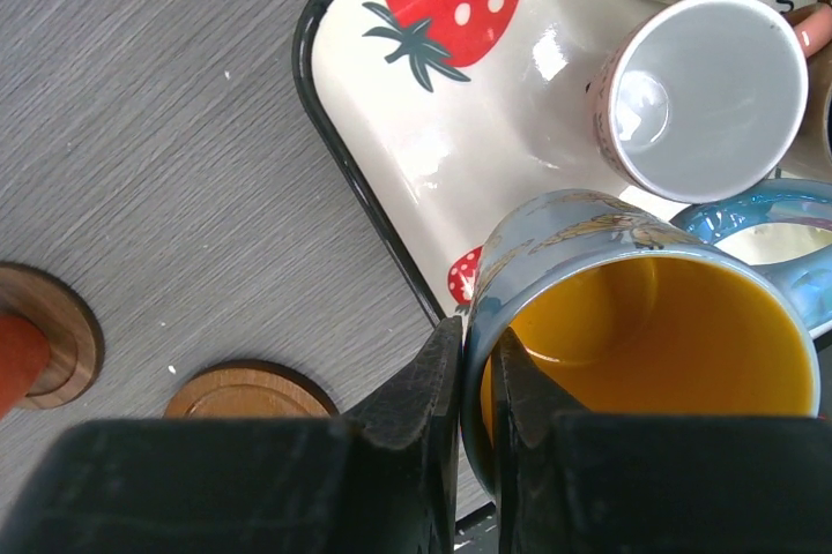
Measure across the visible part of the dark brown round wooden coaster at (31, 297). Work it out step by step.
Physical size ~ 8.0 cm
Opposite edges: (34, 269), (68, 401)
Size in pixels = sqrt((68 - 34)**2 + (401 - 269)**2) = 136 px
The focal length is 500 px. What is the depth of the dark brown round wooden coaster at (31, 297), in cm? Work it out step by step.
Depth = focal length * physical size / size in pixels = 500 * 8.0 / 136 = 29.4 cm
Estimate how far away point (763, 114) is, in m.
0.192
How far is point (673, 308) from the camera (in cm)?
17.7
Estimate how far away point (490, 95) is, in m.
0.250
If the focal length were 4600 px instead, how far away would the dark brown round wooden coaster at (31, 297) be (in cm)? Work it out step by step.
Depth = focal length * physical size / size in pixels = 4600 * 8.0 / 136 = 270.6 cm
